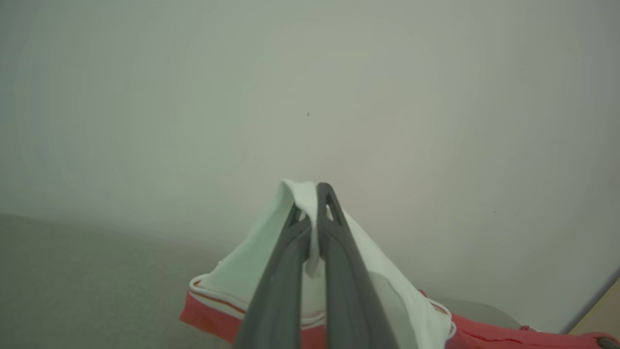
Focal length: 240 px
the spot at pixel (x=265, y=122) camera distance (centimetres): 43.6
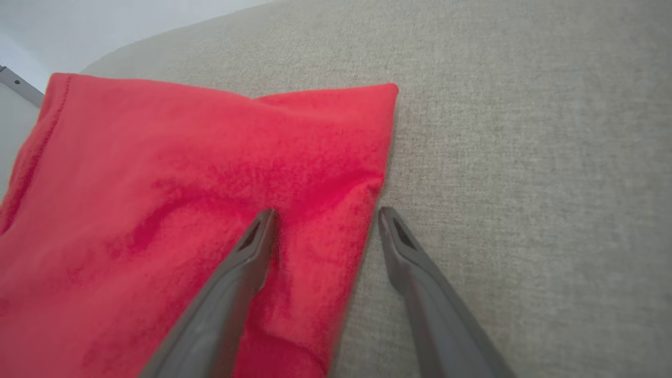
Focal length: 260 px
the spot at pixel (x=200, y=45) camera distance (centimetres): 21.5
